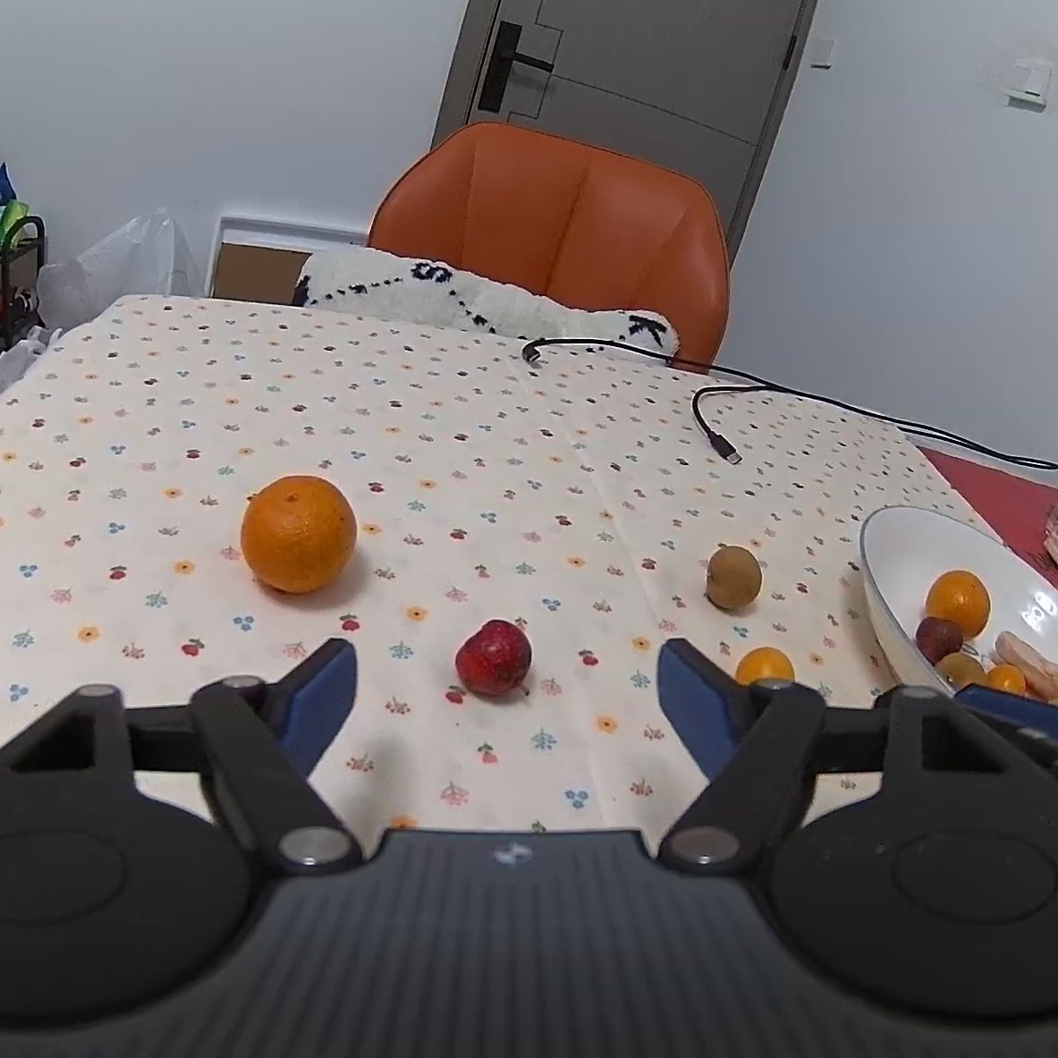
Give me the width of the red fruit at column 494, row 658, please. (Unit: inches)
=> Approx. 0.9 in.
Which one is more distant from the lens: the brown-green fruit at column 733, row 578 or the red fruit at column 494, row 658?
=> The brown-green fruit.
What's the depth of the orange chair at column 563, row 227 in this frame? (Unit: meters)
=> Approx. 0.863 m.
